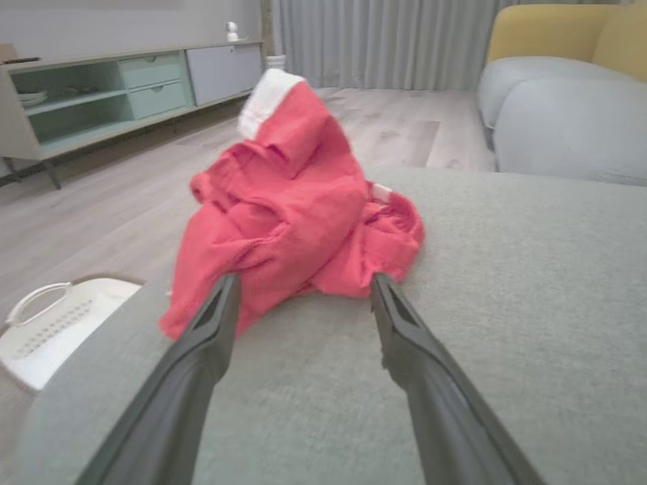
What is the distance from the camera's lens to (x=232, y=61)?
2.36m

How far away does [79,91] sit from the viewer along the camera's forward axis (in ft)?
5.10

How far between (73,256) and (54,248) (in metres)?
0.11

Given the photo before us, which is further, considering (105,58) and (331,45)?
(331,45)

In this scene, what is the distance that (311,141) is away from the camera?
22.6 centimetres

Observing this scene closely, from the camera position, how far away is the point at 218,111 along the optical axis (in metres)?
2.76

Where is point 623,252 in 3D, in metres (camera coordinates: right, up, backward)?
(0.229, -0.008, -0.255)

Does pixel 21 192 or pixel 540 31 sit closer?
pixel 21 192

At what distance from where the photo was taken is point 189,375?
68mm

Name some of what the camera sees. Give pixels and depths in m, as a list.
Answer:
- red garment (290, 215): 0.188 m
- sideboard (94, 94): 1.533 m
- floor (8, 236): 1.078 m

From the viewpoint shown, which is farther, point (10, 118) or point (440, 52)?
point (440, 52)

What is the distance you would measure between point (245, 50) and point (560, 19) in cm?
214.2

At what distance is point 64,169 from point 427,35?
10.637 feet

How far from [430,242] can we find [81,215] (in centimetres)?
137.8

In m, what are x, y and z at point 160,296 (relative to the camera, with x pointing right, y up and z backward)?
(-0.132, -0.043, -0.257)

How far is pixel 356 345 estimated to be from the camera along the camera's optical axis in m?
0.20

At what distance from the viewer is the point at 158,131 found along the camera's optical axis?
7.423 feet

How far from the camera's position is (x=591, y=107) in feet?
2.69
